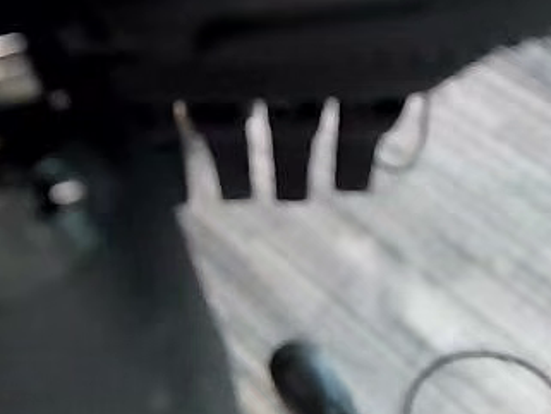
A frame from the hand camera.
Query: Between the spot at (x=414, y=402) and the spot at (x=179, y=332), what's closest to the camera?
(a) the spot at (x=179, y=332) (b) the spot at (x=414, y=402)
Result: (a) the spot at (x=179, y=332)
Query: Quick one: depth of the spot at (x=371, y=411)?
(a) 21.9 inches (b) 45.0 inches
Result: (a) 21.9 inches
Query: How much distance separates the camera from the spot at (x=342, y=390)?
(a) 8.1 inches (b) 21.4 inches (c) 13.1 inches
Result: (b) 21.4 inches
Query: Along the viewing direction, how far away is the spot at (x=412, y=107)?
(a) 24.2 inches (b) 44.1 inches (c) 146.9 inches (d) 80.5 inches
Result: (a) 24.2 inches
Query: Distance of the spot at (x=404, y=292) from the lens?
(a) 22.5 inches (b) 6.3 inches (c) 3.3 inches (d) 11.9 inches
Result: (a) 22.5 inches
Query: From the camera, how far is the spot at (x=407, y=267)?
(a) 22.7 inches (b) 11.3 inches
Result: (a) 22.7 inches
